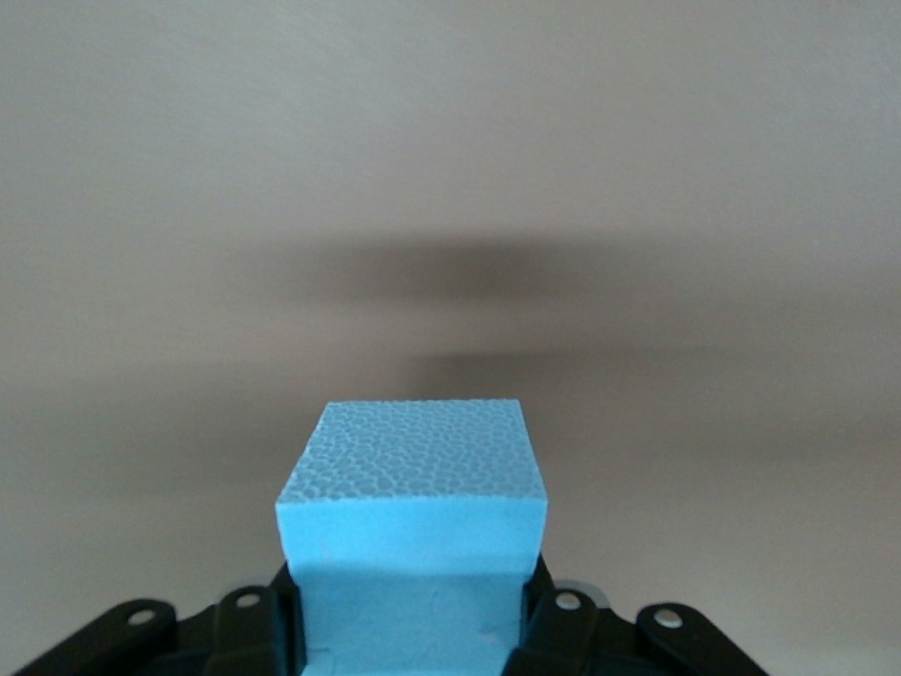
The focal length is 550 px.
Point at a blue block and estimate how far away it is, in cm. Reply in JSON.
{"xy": [411, 507], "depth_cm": 11.8}
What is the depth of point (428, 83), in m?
0.24
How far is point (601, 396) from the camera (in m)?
0.30
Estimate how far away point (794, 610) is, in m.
0.37
